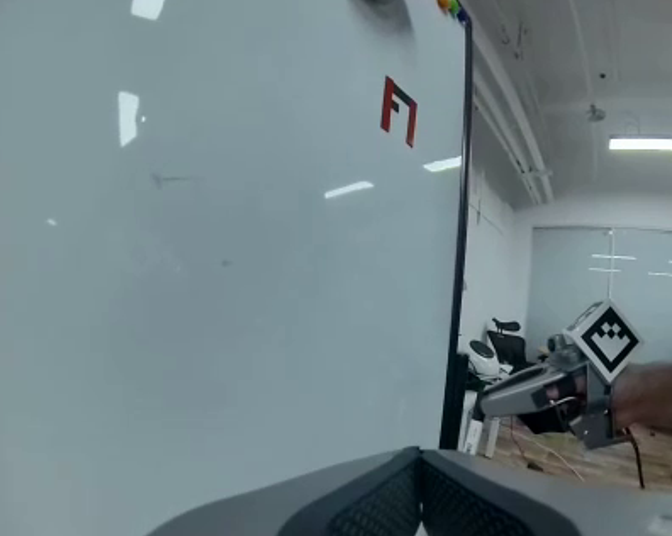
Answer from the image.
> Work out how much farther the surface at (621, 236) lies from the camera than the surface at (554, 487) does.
1.85 meters
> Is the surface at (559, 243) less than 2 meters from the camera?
No
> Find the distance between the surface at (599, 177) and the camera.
2.14 meters
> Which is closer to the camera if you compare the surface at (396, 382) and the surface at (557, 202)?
The surface at (396, 382)
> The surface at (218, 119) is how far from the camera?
0.14 meters
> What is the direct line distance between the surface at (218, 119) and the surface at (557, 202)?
3.84 meters
